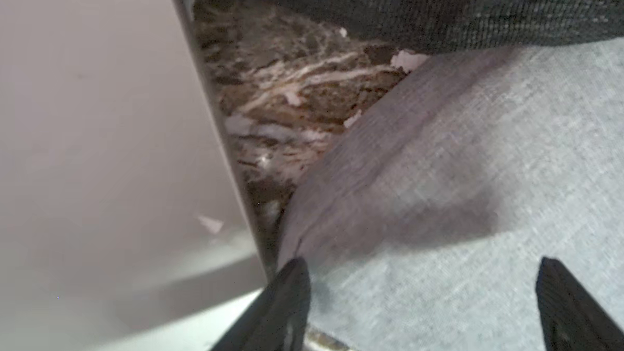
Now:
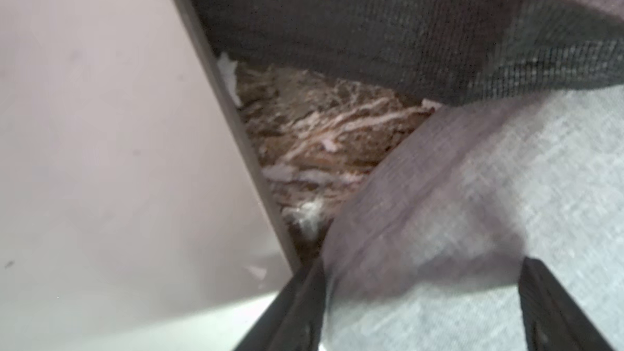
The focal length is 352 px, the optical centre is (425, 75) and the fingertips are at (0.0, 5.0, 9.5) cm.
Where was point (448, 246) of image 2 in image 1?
[417, 204]
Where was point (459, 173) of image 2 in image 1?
[430, 131]
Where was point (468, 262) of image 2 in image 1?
[436, 219]
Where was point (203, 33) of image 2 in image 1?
out of view
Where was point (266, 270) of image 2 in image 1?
[222, 223]
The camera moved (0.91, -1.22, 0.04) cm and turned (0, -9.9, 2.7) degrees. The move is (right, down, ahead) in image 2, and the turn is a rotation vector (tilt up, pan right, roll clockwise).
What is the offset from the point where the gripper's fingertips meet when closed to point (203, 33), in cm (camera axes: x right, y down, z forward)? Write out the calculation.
In image 1: out of view, so can't triangulate
Depth ≈ 8.1 cm
Right of the camera = (x − centre x) × depth / focal length = (203 − 425) × 8.1 / 352 = -5.1 cm
Down from the camera = (y − centre y) × depth / focal length = (33 − 75) × 8.1 / 352 = -1.0 cm
From the fingertips = (right, down, depth) − fingertips = (-5.1, -1.0, 8.1) − (0.0, 5.0, 9.5) = (-5.1, -6.0, -1.4) cm
Would closing now pinch that exact spot? no
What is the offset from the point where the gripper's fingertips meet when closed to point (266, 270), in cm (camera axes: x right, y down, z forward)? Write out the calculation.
In image 1: (222, 223)
Lens distortion: small
With the camera's turn undone = (222, 223) rotated by (0, 9.9, -2.7) degrees = (303, 219)
Disparity in y = 219 − 270 = -51 px
Pixels from centre = 219 − 75 = 144 px
Depth = (focal length × move down − pixels from centre × move ahead) / disparity = (352 × (-1.22) − 144 × 0.04) / (-51) = (-429.44 − 5.76) / (-51) = -435.2 / (-51) = 8.5 cm
Right of the camera ≈ -3.8 cm
Down from the camera ≈ 4.4 cm
From the fingertips = (right, down, depth) − fingertips = (-3.8, 4.4, 8.5) − (0.0, 5.0, 9.5) = (-3.8, -0.6, -1.0) cm
Would closing now pinch that exact spot? maybe
